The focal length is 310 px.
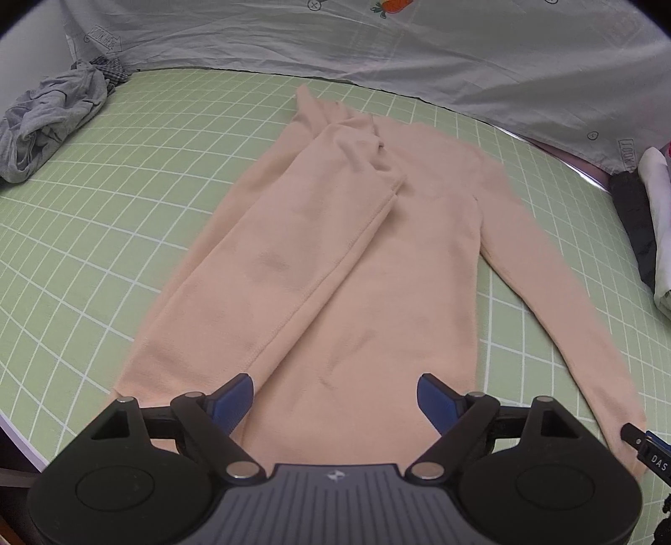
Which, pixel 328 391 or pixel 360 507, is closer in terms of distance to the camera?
pixel 360 507

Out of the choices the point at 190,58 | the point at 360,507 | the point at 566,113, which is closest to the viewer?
the point at 360,507

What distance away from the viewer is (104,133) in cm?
35.5

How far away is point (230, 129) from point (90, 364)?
13.14 inches

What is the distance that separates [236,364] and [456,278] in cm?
19.9

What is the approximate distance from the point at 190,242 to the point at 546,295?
0.360 meters

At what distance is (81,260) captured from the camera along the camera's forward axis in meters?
0.238

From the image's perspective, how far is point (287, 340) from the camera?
20.7cm

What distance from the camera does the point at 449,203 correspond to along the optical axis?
1.035 ft

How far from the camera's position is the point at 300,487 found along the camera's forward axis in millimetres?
55

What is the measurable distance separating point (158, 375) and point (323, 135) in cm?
29.2

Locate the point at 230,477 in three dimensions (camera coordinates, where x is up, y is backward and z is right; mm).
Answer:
(-36, -56, -22)

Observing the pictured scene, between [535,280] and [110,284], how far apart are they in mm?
424

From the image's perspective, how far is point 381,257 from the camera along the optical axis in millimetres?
266

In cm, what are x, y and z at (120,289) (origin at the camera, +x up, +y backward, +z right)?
(1.5, -23.0, -18.9)

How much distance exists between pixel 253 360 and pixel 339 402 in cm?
6.5

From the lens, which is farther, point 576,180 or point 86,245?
point 576,180

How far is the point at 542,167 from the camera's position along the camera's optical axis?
1.389ft

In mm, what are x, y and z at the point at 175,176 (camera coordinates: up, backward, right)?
(148, -303, -182)

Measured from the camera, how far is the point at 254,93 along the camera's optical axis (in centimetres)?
42.0

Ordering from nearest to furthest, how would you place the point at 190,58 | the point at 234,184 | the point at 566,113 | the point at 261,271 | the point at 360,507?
1. the point at 360,507
2. the point at 261,271
3. the point at 234,184
4. the point at 566,113
5. the point at 190,58

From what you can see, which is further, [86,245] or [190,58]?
[190,58]

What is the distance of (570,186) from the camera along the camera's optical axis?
1.357 ft
